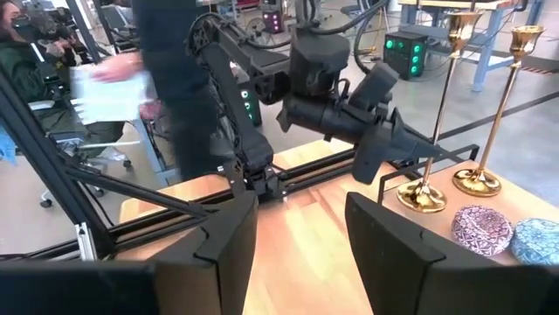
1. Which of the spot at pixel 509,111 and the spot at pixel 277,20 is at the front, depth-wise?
the spot at pixel 509,111
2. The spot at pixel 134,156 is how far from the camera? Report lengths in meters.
2.55 meters
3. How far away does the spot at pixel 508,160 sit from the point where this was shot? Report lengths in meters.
2.01 meters
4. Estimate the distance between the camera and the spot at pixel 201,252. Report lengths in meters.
0.06 meters
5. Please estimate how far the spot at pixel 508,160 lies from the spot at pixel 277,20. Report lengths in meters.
4.46 meters
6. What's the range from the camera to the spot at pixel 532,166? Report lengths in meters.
1.93 meters
